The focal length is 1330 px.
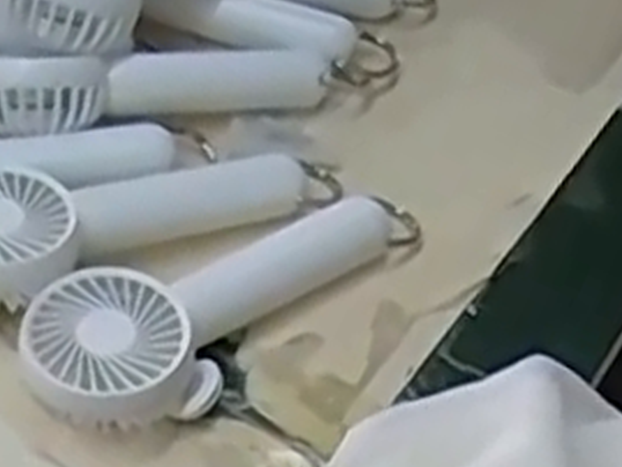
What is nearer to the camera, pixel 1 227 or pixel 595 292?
pixel 1 227

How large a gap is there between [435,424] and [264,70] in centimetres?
23.5

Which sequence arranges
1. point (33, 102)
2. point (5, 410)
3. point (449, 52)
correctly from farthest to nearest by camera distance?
point (449, 52) > point (33, 102) > point (5, 410)

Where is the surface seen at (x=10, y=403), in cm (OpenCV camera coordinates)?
(-10.4, 5.9, 45.5)

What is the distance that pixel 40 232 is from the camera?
1.517ft

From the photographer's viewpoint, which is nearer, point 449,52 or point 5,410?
point 5,410

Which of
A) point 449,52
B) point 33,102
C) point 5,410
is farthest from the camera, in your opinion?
point 449,52

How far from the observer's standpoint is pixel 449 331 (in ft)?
1.611

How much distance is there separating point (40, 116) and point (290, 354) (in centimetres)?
13.4

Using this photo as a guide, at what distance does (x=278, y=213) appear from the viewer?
0.510 metres

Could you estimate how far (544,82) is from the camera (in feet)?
1.905

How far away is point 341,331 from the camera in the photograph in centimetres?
48.9

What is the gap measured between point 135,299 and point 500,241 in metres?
0.151

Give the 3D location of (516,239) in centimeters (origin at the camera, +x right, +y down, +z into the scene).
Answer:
(7.8, 0.2, 52.3)

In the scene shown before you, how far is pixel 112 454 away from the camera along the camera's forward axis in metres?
0.447

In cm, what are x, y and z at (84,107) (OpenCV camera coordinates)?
(-8.7, -4.9, 50.7)

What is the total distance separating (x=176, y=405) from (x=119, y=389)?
0.110ft

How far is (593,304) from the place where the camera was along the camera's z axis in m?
0.521

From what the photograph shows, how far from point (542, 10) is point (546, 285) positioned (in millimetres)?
155

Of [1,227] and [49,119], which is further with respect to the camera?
[49,119]

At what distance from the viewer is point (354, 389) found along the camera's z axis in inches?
18.58

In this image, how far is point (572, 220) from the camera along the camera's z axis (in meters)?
0.538

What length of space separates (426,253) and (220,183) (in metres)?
0.083
